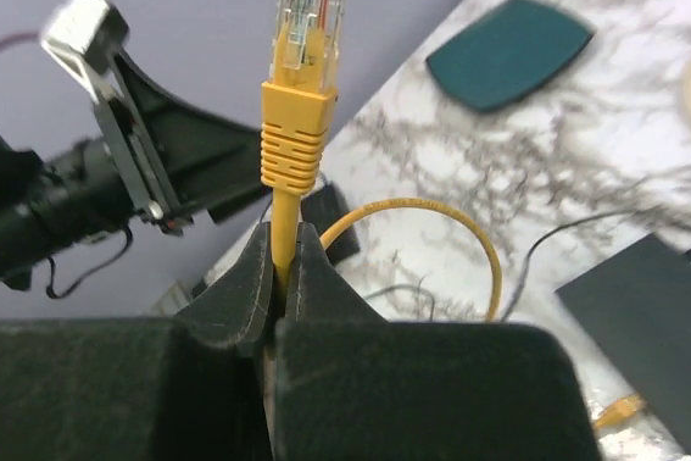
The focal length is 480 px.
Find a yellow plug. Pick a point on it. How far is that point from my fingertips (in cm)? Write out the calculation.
Where the fingertips would meet: pixel (288, 236), depth ≈ 14.9 cm
Yellow plug: pixel (297, 92), depth ≈ 9.5 cm
Forward = object depth − fingertip depth = 9.5 − 14.9 = -5.4 cm
Right of the fingertips ≈ 0.4 cm
Down from the fingertips ≈ -3.6 cm
Distance = √(forward² + right² + down²) = √((-5.4)² + 0.4² + (-3.6)²) = 6.5 cm
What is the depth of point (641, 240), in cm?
41.1
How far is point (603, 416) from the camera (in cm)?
36.4
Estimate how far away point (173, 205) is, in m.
0.249
